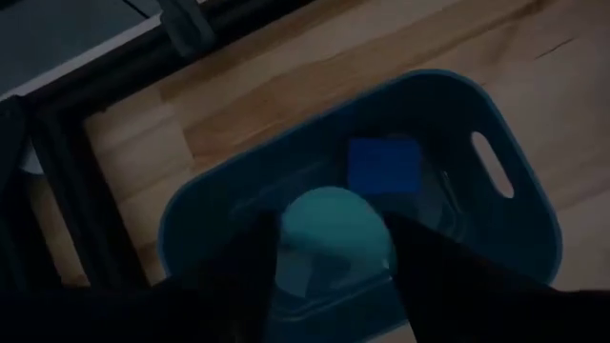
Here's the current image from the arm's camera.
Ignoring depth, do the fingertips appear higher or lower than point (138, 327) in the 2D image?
higher
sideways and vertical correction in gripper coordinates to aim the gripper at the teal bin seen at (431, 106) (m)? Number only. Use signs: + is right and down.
(0.050, -0.036)
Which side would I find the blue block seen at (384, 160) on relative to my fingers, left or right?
right
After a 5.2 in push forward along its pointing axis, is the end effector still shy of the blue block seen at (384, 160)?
no
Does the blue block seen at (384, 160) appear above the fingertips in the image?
yes
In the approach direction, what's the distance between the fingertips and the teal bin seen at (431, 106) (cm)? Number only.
5.5
